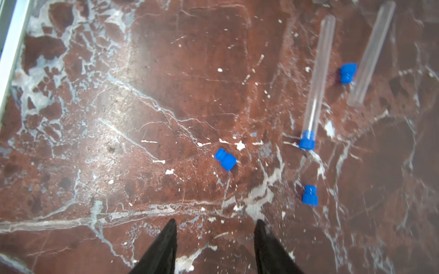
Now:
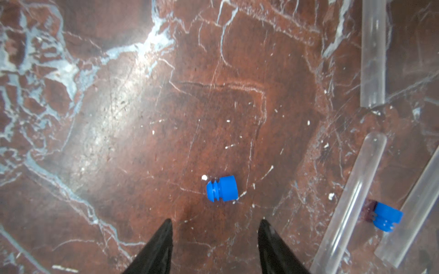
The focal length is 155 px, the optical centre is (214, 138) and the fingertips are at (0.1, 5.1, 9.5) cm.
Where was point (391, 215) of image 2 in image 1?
[349, 68]
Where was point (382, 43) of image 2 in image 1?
out of view
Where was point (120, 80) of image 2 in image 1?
[150, 15]
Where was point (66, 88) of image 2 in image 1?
[119, 26]
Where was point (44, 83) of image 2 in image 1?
[105, 26]
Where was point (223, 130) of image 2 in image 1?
[223, 36]
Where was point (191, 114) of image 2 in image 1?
[201, 29]
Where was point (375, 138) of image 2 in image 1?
[327, 21]
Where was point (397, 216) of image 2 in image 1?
[353, 67]
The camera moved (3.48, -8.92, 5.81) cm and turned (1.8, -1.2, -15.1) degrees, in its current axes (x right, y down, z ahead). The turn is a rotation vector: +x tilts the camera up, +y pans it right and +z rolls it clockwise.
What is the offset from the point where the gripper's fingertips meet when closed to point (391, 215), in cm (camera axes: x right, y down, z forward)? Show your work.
In image 1: (349, 68)
Lens distortion: small, but non-square pixels can throw off triangulation
Estimated depth ≈ 13.1 cm
Right of the camera ≈ 15.1 cm
Down from the camera ≈ 6.1 cm
From the fingertips = (right, down, depth) - fingertips = (15.1, 6.1, 13.1) - (0.1, 5.1, 9.5) = (15.0, 1.0, 3.6) cm
Would closing now pinch that exact spot? no
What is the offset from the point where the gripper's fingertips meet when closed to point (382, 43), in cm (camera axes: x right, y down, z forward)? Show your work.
In image 1: out of view, so can't triangulate
Estimated depth ≈ 13.2 cm
Right of the camera ≈ 14.4 cm
Down from the camera ≈ -7.6 cm
From the fingertips = (right, down, depth) - fingertips = (14.4, -7.6, 13.2) - (0.1, 5.1, 9.5) = (14.3, -12.7, 3.7) cm
Would closing now pinch that exact spot? no
